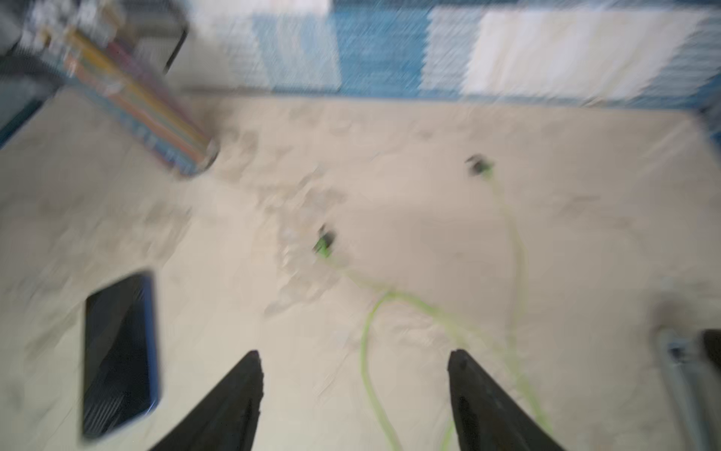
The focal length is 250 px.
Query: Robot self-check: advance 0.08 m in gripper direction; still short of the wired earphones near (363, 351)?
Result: Yep
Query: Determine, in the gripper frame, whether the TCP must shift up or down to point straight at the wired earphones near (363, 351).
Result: Down
